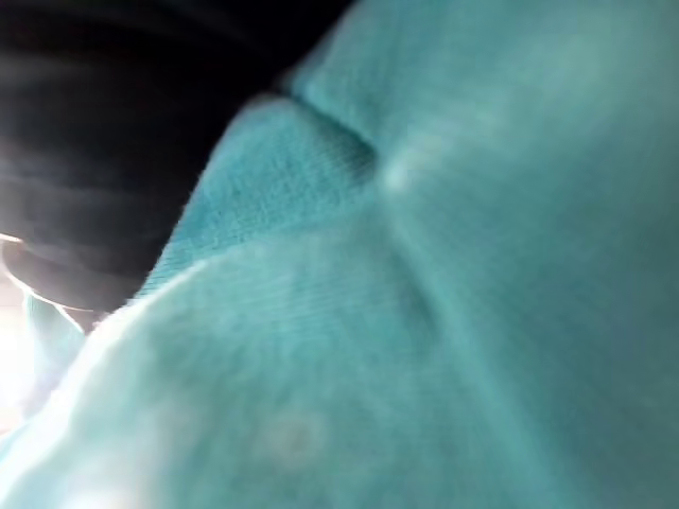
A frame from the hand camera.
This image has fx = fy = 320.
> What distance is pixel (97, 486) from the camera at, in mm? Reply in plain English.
About 40 millimeters from the camera.
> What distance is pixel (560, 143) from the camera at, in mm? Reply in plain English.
About 40 millimeters from the camera.
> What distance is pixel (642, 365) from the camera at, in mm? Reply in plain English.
About 35 millimeters from the camera.
